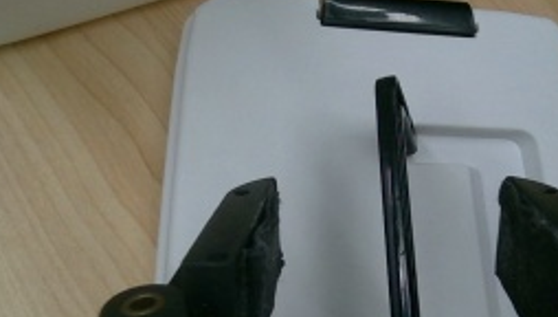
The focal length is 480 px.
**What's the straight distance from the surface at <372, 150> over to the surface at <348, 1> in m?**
0.069

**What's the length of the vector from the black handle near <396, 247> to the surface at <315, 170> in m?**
0.058

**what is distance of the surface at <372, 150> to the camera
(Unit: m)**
0.179

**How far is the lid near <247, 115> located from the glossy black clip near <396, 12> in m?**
0.080

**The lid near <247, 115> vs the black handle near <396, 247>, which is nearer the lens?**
black handle

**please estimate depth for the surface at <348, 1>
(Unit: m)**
0.204

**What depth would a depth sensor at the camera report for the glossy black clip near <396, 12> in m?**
0.202

